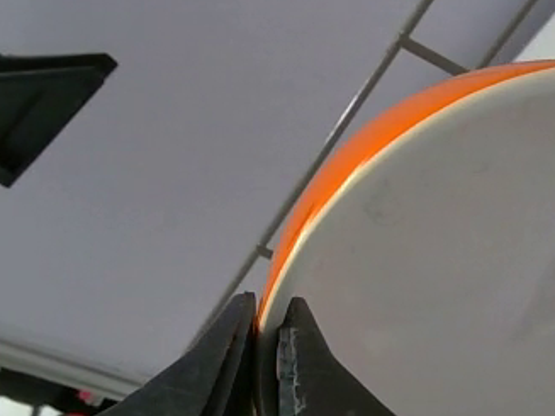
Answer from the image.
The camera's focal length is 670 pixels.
Prompt: Taking the surface at [442, 106] as the reference, how far behind it is the surface at [189, 126] in depth?
Response: 23 in.

Prompt: distance from camera to the surface at [389, 78]?
Response: 27 in.

Prompt: What distance is the surface at [274, 321] from the camera at?
Response: 5 in.

Prompt: Please tell me whether the surface at [97, 279] or the surface at [532, 371] is farther from the camera.
Response: The surface at [97, 279].

Prompt: Based on this photo, what's the distance between the surface at [532, 371] and the surface at [442, 106]?
Response: 3 in.

